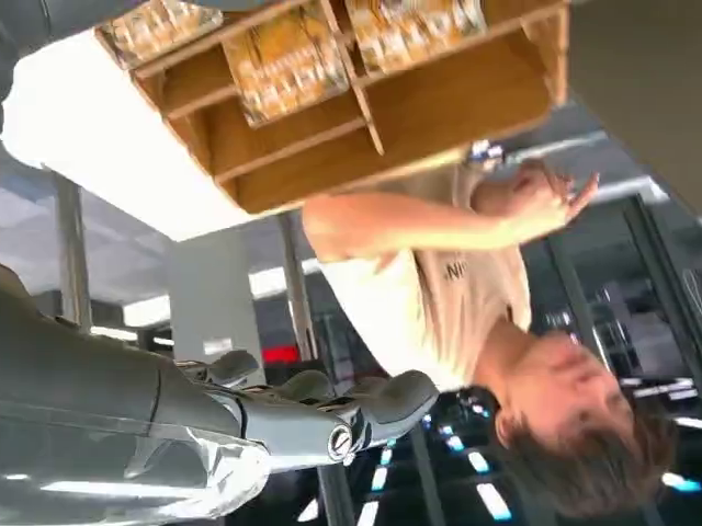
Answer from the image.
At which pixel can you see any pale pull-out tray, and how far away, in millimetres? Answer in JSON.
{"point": null, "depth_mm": null}

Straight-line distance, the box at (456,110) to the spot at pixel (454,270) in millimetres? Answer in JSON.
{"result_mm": 481}

